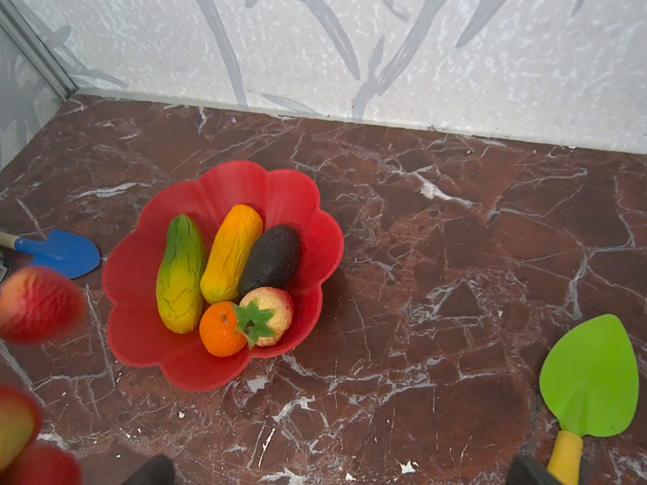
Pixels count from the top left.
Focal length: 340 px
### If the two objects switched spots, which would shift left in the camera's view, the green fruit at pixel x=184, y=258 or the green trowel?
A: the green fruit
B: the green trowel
B

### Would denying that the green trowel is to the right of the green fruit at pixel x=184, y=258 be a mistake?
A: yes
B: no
A

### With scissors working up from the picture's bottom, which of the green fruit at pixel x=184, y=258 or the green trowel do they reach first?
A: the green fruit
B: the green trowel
B

